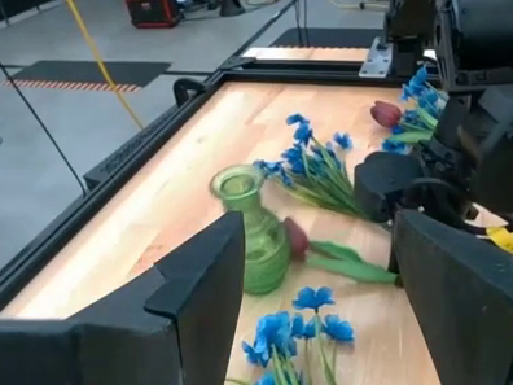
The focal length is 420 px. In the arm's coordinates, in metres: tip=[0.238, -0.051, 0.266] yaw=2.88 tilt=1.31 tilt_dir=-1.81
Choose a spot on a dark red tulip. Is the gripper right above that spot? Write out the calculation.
Dark red tulip: at (297, 237)
Going straight down, the gripper lands: below the image
Offset right in the image ≈ -0.013 m
Offset up in the image ≈ 0.253 m
Image right, in the arm's axes = (cos(yaw), sin(yaw)) = (cos(2.88), sin(2.88)) = (-0.966, 0.259)
Image up, in the arm's axes = (-sin(yaw), cos(yaw)) = (-0.259, -0.966)
Move = offset right × image right + offset up × image up = -0.013 × (-0.966, 0.259) + 0.253 × (-0.259, -0.966) = (-0.053, -0.248) m
Goal = tip + move = (0.238, -0.051) + (-0.053, -0.248) = (0.185, -0.299) m
Distance to move = √((-0.053)² + (-0.248)²) = 0.254 m
Lined up (within 0.02 m)? 0.254 ≥ 0.02, so no
